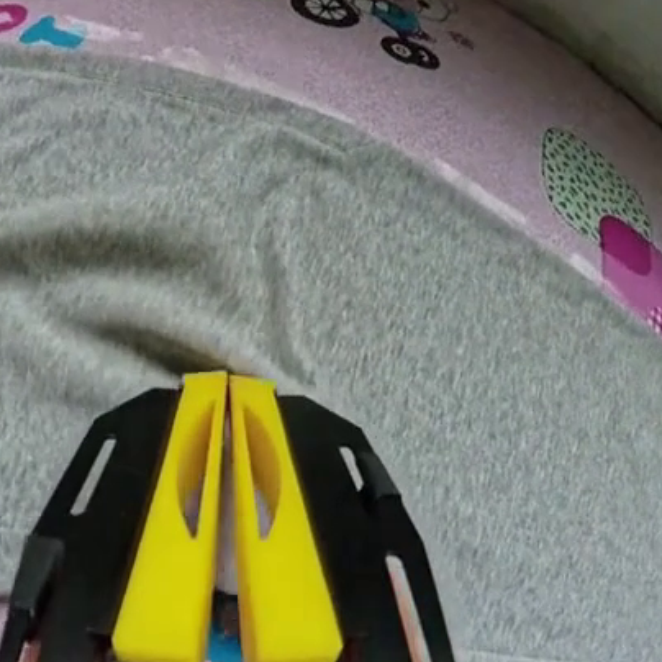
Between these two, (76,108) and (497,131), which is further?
(497,131)

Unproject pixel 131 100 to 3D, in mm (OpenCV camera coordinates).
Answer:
(-116, -146, 247)

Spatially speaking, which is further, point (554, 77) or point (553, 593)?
point (554, 77)

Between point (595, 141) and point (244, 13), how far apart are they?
34.9 cm

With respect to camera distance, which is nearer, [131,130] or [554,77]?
[131,130]

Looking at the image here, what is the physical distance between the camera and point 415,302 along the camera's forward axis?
0.26 meters

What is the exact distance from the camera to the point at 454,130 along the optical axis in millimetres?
333

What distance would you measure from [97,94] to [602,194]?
41.4 cm

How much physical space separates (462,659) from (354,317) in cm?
19.2

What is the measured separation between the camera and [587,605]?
0.794ft

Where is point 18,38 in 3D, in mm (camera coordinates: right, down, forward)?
(-206, -217, 239)

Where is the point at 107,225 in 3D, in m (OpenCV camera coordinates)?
(-0.112, -0.057, 0.213)

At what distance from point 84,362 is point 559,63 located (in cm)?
56.4

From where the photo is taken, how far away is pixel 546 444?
0.27 m

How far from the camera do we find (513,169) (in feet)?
1.12

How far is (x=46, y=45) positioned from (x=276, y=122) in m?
0.17

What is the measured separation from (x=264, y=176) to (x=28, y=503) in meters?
0.21

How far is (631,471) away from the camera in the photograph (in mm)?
288

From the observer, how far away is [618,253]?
0.36 metres

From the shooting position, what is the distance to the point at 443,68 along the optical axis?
36.1 cm

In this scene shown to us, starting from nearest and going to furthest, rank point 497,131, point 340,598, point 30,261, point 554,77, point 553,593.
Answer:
point 340,598
point 30,261
point 553,593
point 497,131
point 554,77

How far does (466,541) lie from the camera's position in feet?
0.74

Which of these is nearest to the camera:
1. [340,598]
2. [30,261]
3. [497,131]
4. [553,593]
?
[340,598]
